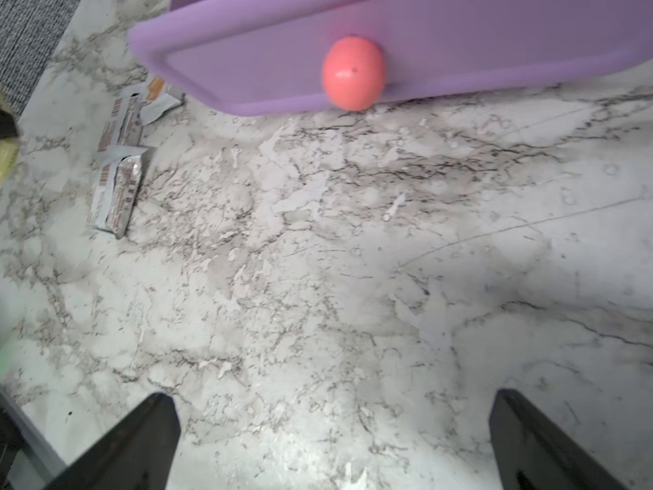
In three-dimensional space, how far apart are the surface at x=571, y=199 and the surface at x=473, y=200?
1.8 inches
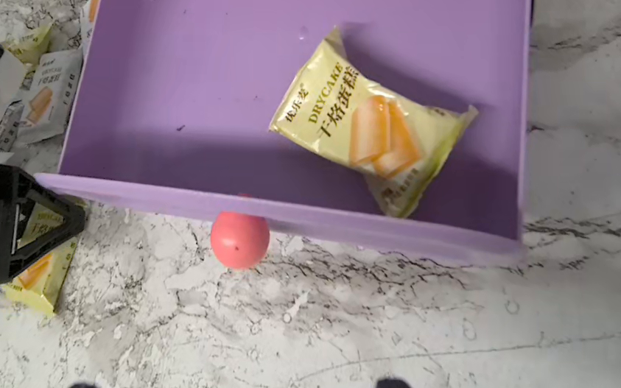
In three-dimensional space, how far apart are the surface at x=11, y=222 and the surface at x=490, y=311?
10.3 inches
